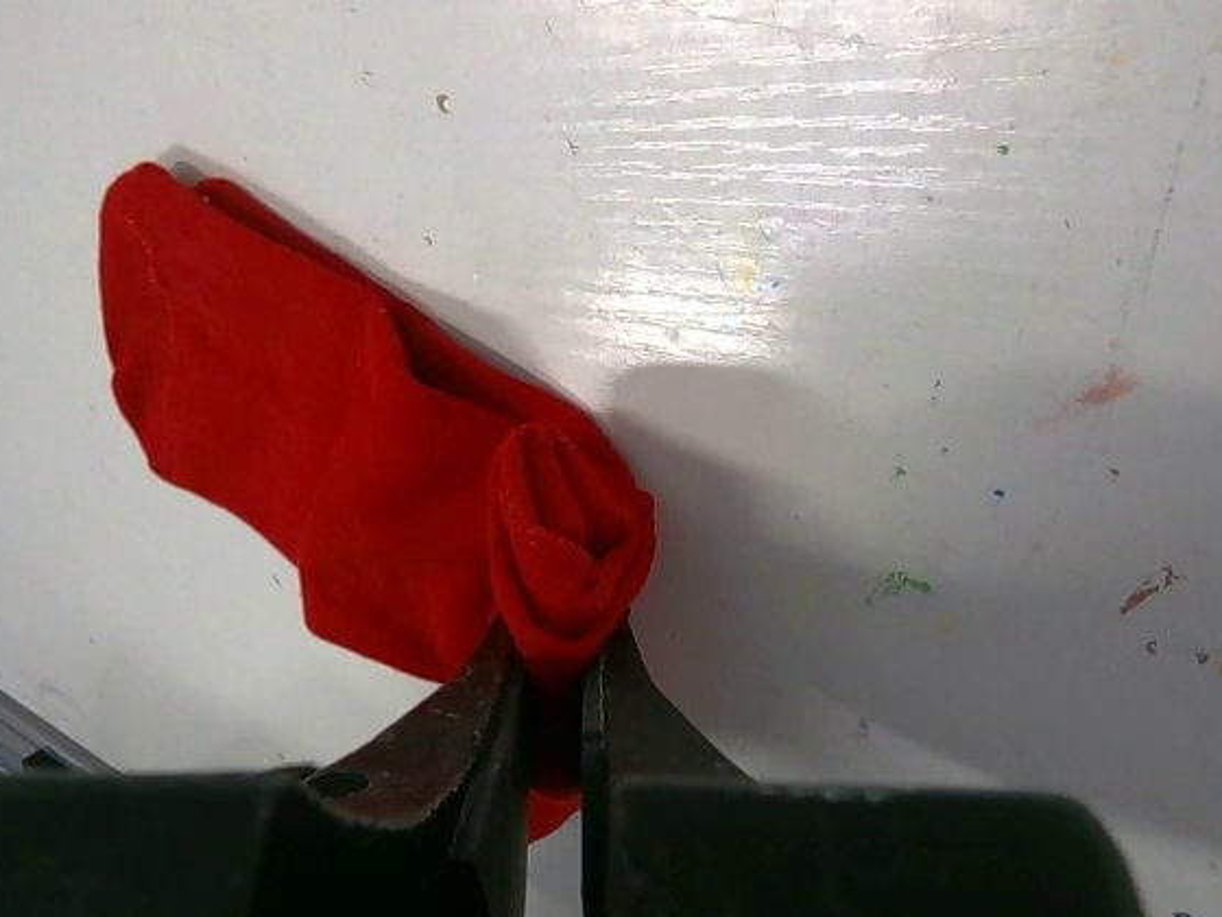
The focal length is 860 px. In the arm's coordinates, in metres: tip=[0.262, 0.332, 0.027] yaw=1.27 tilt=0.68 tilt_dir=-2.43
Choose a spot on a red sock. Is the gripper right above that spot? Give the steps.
Red sock: pixel (295, 415)
Spot straight below the gripper: (615, 583)
Offset right in the picture ≈ -0.079 m
Offset up in the picture ≈ 0.017 m
Picture right, in the arm's axes = (cos(yaw), sin(yaw)) = (cos(1.27), sin(1.27)) = (0.296, 0.955)
Picture up, in the arm's axes = (-sin(yaw), cos(yaw)) = (-0.955, 0.296)
Move = offset right · picture right + offset up · picture up = -0.079 · (0.296, 0.955) + 0.017 · (-0.955, 0.296) = (-0.040, -0.070) m
Goal = tip + move = (0.262, 0.332) + (-0.040, -0.070) = (0.222, 0.262) m
Length of the move = √((-0.040)² + (-0.070)²) = 0.081 m
Lined up (within 0.02 m)? 0.081 ≥ 0.02, so no
